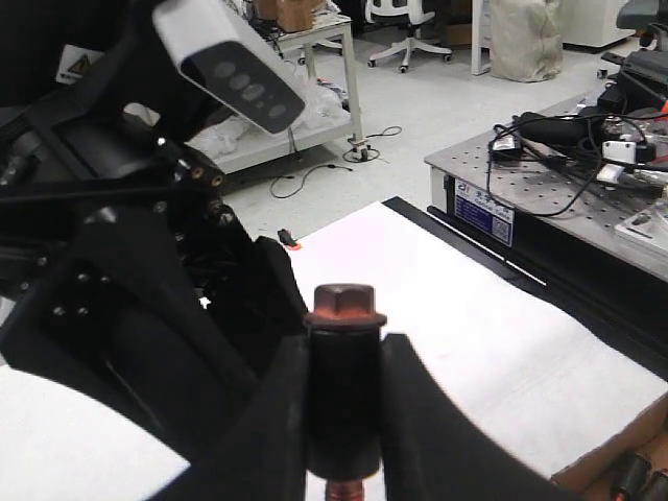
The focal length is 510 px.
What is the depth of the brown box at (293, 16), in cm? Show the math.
True span: about 15.4 cm
Edges: (278, 16), (312, 16)
Apparent span = 312 - 278 = 34 px
Depth = focal length * true span / apparent span = 510 * 15.4 / 34 = 231.0 cm
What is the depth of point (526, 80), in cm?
339.1
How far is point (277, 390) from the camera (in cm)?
9.6
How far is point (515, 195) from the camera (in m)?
0.686
